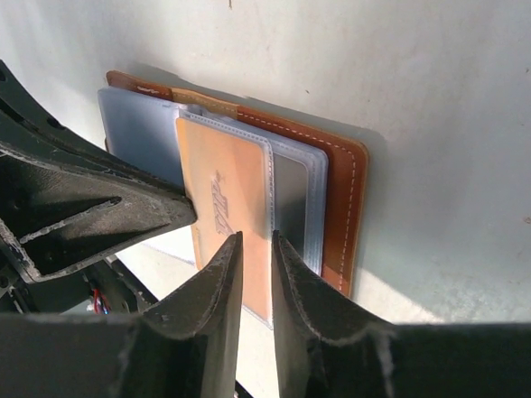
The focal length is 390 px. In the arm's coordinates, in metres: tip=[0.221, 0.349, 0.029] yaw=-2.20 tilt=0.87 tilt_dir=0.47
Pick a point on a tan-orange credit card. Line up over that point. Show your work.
Tan-orange credit card: at (221, 158)
Where the gripper would land: (289, 223)
Gap right in the image: about -0.029 m
Gap up in the image: about 0.023 m
Image right, in the arm's axes = (cos(yaw), sin(yaw)) = (cos(-2.20), sin(-2.20)) = (-0.589, -0.808)
Image up, in the arm's axes = (-sin(yaw), cos(yaw)) = (0.808, -0.589)
Move = gap right * image right + gap up * image up = -0.029 * (-0.589, -0.808) + 0.023 * (0.808, -0.589) = (0.036, 0.010) m
New position = tip + move = (0.221, 0.349) + (0.036, 0.010) = (0.257, 0.359) m
Length of the move = sqrt(0.036^2 + 0.010^2) = 0.037 m
Lined up to begin with (within 0.02 m)? 0.037 >= 0.02, so no
